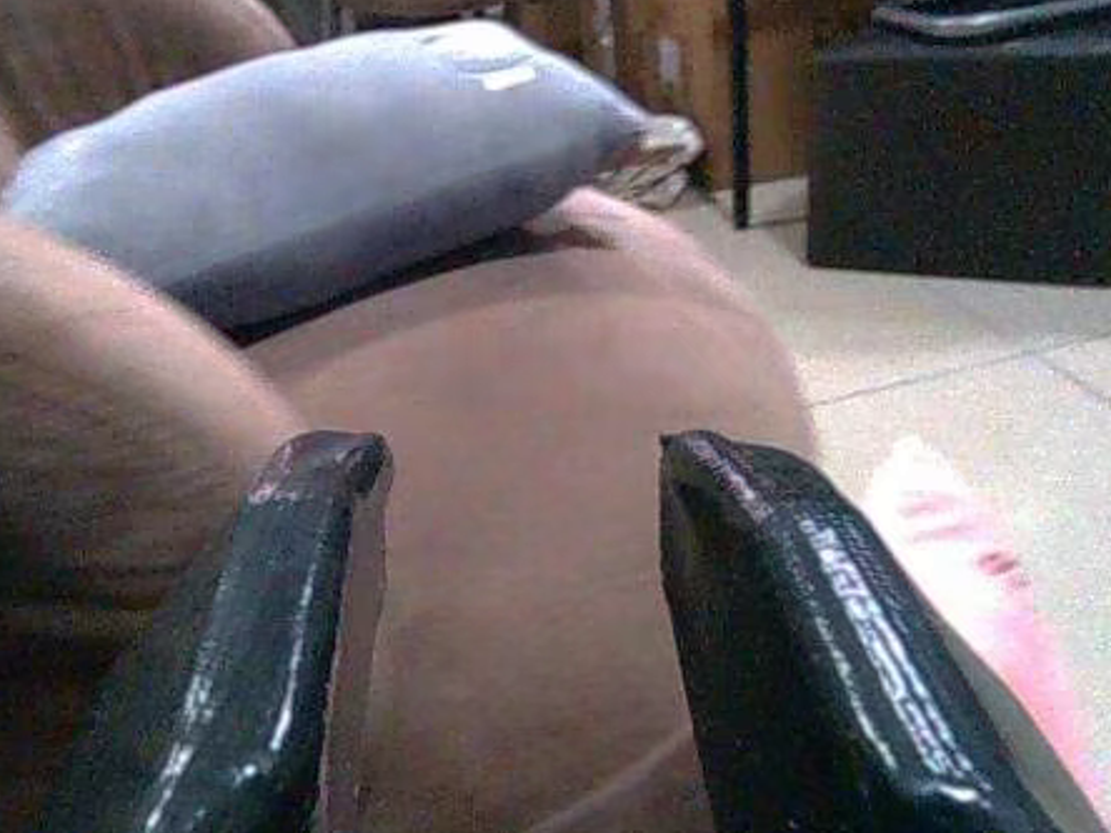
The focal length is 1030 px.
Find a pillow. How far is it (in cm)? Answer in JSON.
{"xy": [258, 188], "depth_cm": 60.3}
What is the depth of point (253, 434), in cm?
27.2
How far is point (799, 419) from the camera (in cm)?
54.5
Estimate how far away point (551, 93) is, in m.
0.626
